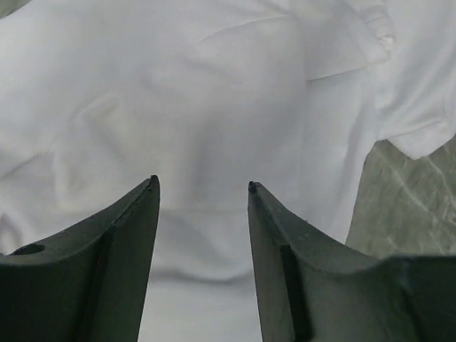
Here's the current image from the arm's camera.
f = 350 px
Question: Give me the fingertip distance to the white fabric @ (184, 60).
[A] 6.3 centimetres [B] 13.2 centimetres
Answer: B

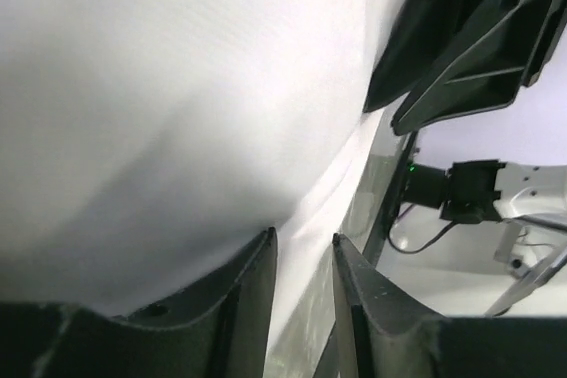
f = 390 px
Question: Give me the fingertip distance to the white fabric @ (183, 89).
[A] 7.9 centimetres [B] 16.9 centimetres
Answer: A

